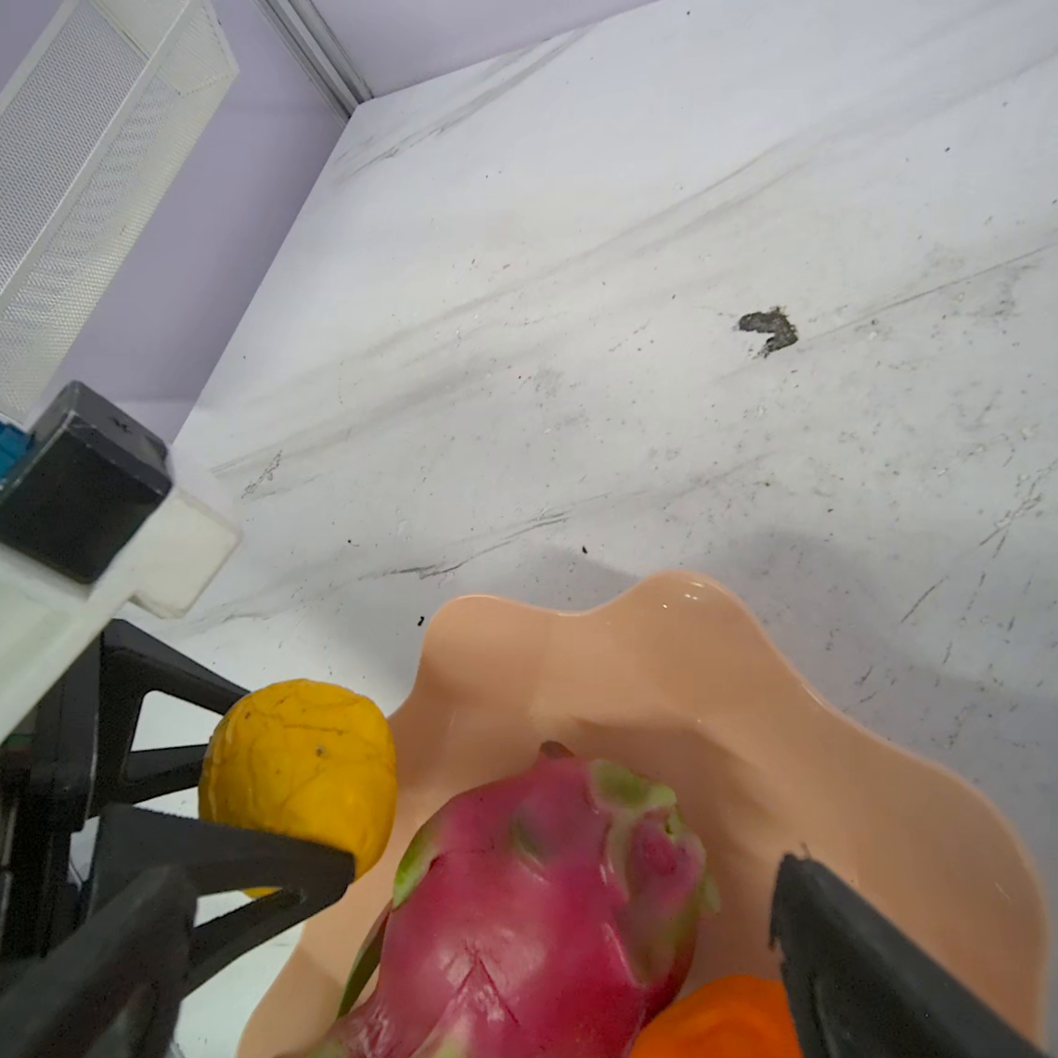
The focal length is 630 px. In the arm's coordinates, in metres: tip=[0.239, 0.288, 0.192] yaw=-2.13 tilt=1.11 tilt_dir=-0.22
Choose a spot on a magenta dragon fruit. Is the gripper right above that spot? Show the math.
Magenta dragon fruit: pixel (531, 941)
Where the gripper would land: (692, 914)
Gap right in the image: about -0.037 m
Gap up in the image: about -0.005 m
Image right, in the arm's axes = (cos(yaw), sin(yaw)) = (cos(-2.13), sin(-2.13)) = (-0.531, -0.848)
Image up, in the arm's axes = (-sin(yaw), cos(yaw)) = (0.848, -0.531)
Move = gap right * image right + gap up * image up = -0.037 * (-0.531, -0.848) + (-0.005) * (0.848, -0.531) = (0.015, 0.034) m
Goal = tip + move = (0.239, 0.288) + (0.015, 0.034) = (0.254, 0.322) m
Distance to move = sqrt(0.015^2 + 0.034^2) = 0.037 m
Lined up (within 0.02 m)? 0.037 >= 0.02, so no
